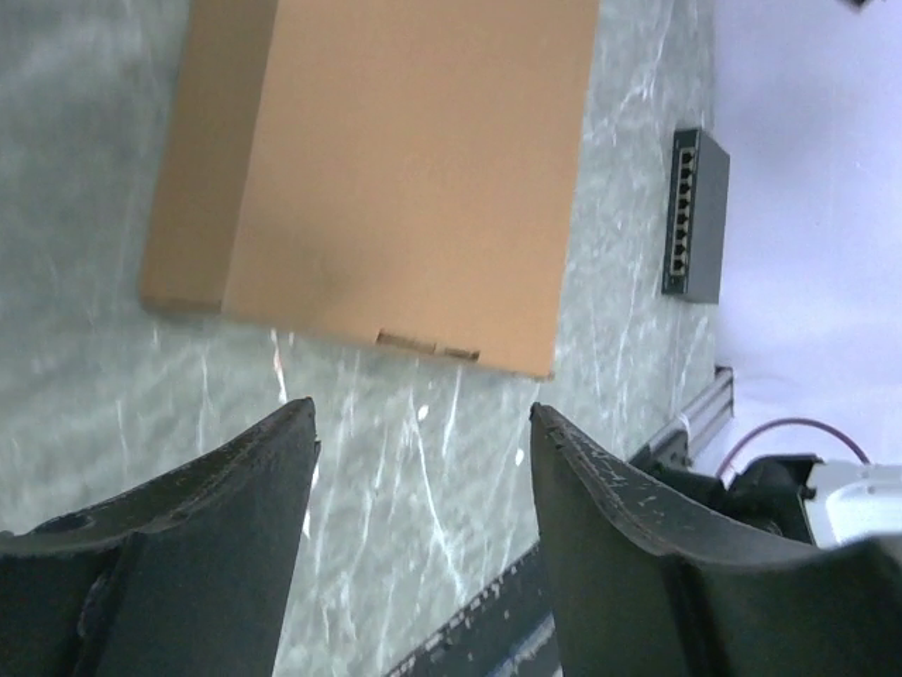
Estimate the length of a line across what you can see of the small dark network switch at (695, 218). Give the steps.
Physical size ≈ 16.3 cm
Opposite edges: (689, 302), (703, 131)
Size in the image = √((703 − 689)² + (302 − 131)²) = 172 px
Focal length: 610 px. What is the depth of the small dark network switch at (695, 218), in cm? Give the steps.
Distance from the camera = focal length × physical size / size in the image = 610 × 16.3 / 172 = 57.8 cm
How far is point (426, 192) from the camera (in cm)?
23.0
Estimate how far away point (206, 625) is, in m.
0.082
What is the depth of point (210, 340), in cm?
23.5
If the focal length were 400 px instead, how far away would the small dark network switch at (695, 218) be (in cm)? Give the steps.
Distance from the camera = focal length × physical size / size in the image = 400 × 16.3 / 172 = 37.9 cm
